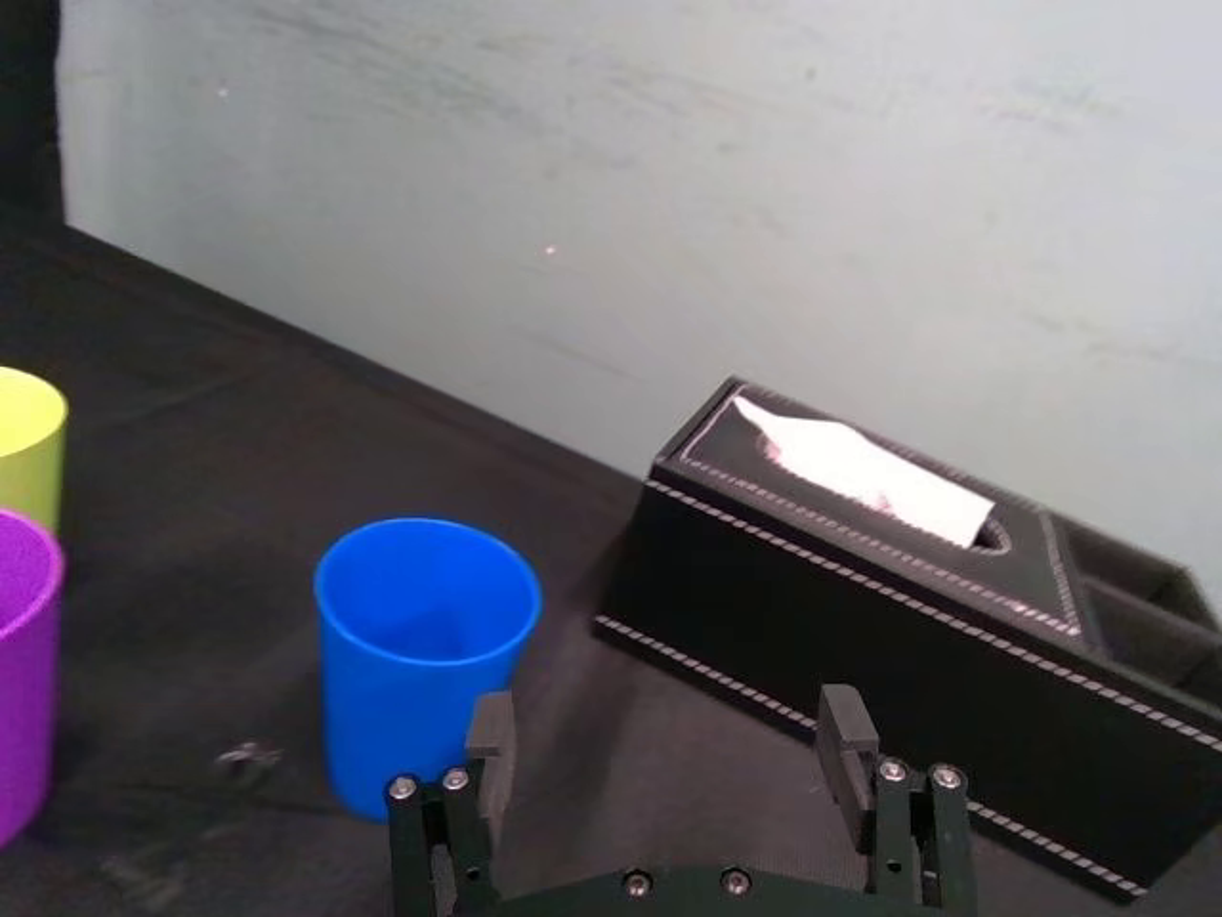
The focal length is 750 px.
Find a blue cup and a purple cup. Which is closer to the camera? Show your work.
Blue cup: pixel (430, 602), depth ~ 25.6 cm
Purple cup: pixel (31, 558), depth ~ 19.6 cm
Comparison: 19.6 < 25.6
Closer to the camera: purple cup
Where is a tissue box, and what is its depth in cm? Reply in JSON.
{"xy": [1041, 658], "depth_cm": 26.7}
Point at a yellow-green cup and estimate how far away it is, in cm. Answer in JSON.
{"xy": [31, 402], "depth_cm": 24.7}
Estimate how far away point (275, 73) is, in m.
0.75
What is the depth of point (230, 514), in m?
0.34
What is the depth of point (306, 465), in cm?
39.0
